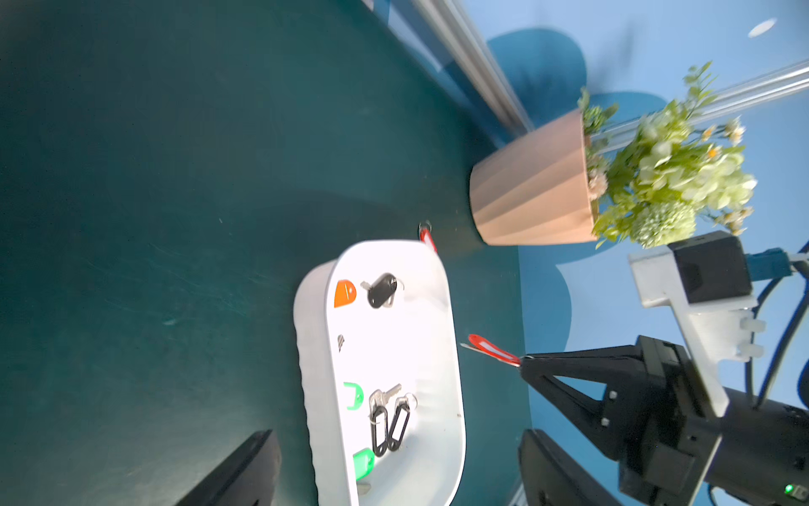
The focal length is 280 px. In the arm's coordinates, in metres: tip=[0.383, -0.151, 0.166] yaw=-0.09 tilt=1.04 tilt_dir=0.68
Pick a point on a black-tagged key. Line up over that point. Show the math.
Black-tagged key: at (383, 289)
Going straight down, the gripper lands at: (226, 374)
Error right in the image ≈ 0.142 m
Error up in the image ≈ 0.062 m
Image right, in the arm's axes = (cos(yaw), sin(yaw)) = (cos(-0.09), sin(-0.09)) = (0.996, -0.090)
Image up, in the arm's axes = (-sin(yaw), cos(yaw)) = (0.090, 0.996)
Move = error right × image right + error up × image up = 0.142 × (0.996, -0.090) + 0.062 × (0.090, 0.996) = (0.147, 0.049) m
New position = tip + move = (0.383, -0.151) + (0.147, 0.049) = (0.530, -0.102) m
Distance to move = √(0.147² + 0.049²) = 0.155 m
Lined up already (within 0.02 m)? 0.155 ≥ 0.02, so no
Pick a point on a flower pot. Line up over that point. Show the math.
Flower pot: at (529, 201)
Going straight down, the gripper lands at: (226, 374)
Error right in the image ≈ 0.358 m
Error up in the image ≈ 0.195 m
Image right, in the arm's axes = (cos(yaw), sin(yaw)) = (cos(-0.09), sin(-0.09)) = (0.996, -0.090)
Image up, in the arm's axes = (-sin(yaw), cos(yaw)) = (0.090, 0.996)
Move = error right × image right + error up × image up = 0.358 × (0.996, -0.090) + 0.195 × (0.090, 0.996) = (0.374, 0.162) m
New position = tip + move = (0.383, -0.151) + (0.374, 0.162) = (0.757, 0.011) m
Distance to move = √(0.374² + 0.162²) = 0.408 m
Lined up already (within 0.02 m)? 0.408 ≥ 0.02, so no
